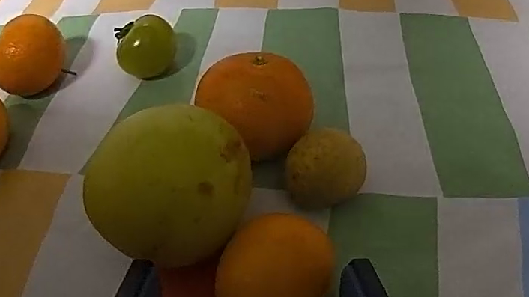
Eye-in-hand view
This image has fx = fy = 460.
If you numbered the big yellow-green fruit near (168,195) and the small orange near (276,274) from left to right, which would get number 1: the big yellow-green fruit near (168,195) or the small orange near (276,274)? The big yellow-green fruit.
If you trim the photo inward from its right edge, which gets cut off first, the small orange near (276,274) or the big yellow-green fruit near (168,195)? The small orange.
